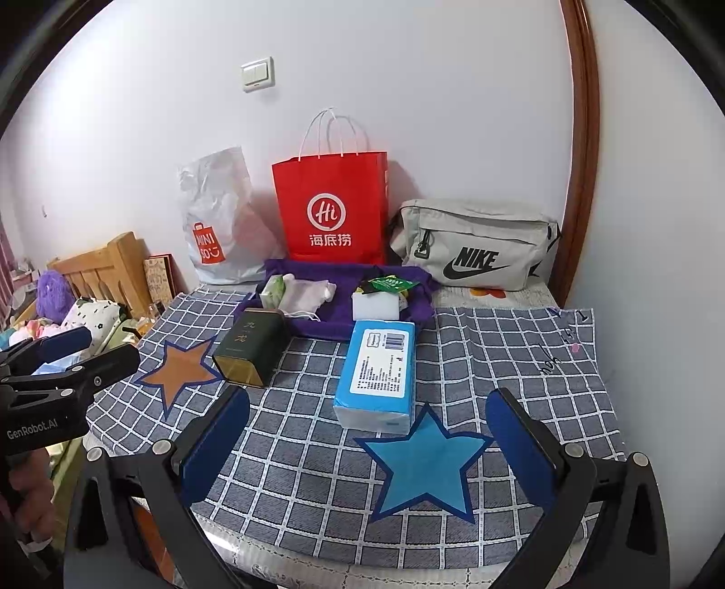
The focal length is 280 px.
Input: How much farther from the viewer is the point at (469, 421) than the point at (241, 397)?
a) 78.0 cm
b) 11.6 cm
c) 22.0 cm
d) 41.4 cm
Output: c
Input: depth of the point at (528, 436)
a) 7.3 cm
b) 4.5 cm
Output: a
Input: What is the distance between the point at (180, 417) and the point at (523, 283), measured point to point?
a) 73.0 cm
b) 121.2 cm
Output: a
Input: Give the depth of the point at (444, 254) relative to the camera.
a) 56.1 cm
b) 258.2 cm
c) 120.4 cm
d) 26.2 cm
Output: a
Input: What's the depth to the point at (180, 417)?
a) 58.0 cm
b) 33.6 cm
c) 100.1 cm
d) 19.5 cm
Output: b
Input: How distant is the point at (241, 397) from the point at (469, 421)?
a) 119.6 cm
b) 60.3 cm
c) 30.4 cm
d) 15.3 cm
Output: c
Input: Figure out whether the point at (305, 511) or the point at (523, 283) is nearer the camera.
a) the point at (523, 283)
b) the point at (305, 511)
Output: b
